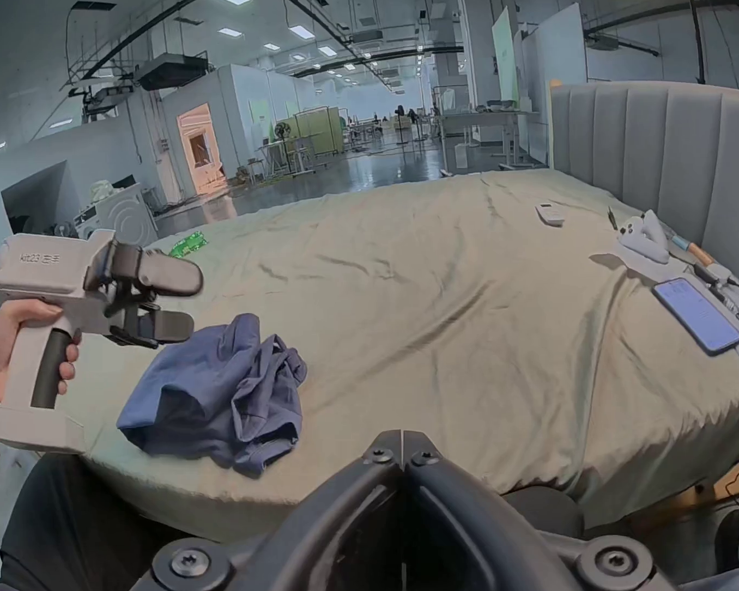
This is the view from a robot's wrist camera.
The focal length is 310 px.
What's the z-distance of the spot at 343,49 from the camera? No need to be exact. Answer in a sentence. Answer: I'd say 593 centimeters.
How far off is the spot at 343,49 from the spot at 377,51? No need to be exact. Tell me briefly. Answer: Looks like 81 centimeters.
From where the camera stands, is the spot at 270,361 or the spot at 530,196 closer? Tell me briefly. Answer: The spot at 270,361, it seems.
